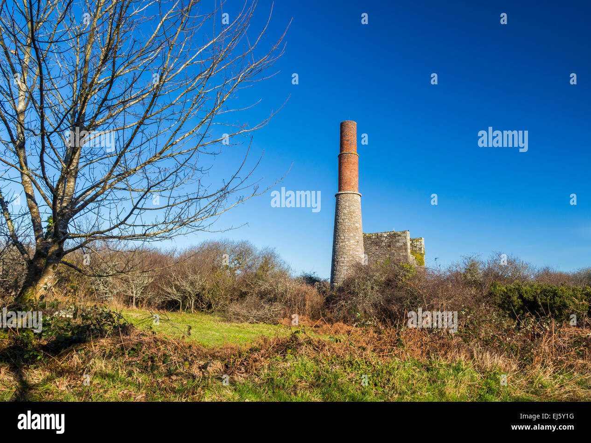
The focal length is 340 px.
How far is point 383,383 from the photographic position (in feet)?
19.7

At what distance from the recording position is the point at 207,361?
6196mm

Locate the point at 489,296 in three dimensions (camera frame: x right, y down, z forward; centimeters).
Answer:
(707, 275, 1258)

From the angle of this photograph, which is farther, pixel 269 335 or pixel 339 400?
pixel 269 335

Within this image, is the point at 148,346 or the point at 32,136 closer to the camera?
the point at 32,136

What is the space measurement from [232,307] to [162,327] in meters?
7.31

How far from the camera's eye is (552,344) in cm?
726

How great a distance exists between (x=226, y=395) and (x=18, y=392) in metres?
2.79

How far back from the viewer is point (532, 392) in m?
6.05

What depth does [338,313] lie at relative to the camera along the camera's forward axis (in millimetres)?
15513

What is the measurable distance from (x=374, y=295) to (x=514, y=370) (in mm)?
7289

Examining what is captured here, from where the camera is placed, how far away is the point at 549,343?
24.2ft

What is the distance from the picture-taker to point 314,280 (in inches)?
880

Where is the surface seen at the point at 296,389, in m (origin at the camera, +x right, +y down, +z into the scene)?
(0.02, 2.72, 5.58)

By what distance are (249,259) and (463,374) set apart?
1884 centimetres

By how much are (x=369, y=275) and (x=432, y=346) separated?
805 centimetres

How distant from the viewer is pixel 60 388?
490 cm

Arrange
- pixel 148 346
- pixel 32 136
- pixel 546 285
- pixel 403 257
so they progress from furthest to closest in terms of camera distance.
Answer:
pixel 403 257, pixel 546 285, pixel 148 346, pixel 32 136

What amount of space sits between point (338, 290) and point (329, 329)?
26.3 feet

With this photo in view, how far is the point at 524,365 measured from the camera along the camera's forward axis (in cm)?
711

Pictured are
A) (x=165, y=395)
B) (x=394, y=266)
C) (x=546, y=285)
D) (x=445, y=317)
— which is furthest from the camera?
(x=394, y=266)

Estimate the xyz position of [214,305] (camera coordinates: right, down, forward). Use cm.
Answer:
(-459, 480, 1963)

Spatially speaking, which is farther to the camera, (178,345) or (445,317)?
(445,317)
